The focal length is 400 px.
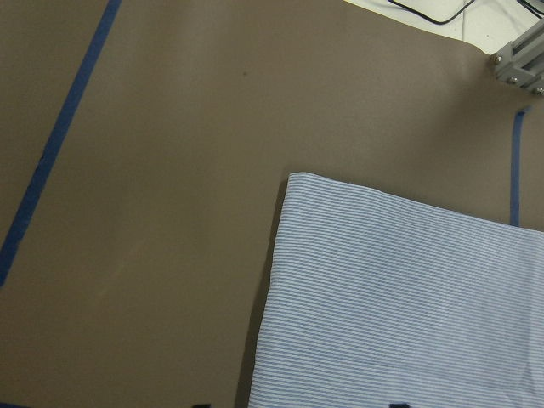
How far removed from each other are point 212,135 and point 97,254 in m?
0.12

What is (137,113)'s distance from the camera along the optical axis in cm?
30.7

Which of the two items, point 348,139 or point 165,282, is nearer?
point 165,282

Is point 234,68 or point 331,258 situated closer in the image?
point 331,258

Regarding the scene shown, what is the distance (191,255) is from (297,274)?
8.1cm

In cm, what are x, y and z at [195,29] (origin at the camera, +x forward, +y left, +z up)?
(33.9, 6.6, 15.2)

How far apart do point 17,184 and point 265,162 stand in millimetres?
179

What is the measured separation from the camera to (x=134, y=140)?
0.30m

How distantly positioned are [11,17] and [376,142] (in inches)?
12.29

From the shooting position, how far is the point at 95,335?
0.26m

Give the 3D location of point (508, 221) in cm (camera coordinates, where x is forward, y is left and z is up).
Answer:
(36.6, -21.9, -1.4)

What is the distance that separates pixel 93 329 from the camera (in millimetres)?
261

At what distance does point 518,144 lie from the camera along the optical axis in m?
0.39

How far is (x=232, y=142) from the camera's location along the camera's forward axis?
0.32m

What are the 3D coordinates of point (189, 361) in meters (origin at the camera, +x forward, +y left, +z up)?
(0.270, 0.056, -0.106)

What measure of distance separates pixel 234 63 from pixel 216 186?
0.11m

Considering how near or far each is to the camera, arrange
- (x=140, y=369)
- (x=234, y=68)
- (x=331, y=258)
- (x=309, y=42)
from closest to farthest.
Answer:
(x=140, y=369) < (x=331, y=258) < (x=234, y=68) < (x=309, y=42)

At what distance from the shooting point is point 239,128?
325mm

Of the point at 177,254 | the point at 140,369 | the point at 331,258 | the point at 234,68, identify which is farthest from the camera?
the point at 234,68

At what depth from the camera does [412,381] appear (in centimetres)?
30.0

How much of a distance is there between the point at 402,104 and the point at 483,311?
0.20 meters

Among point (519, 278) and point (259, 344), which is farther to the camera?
point (519, 278)

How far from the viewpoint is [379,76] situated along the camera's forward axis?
0.37m
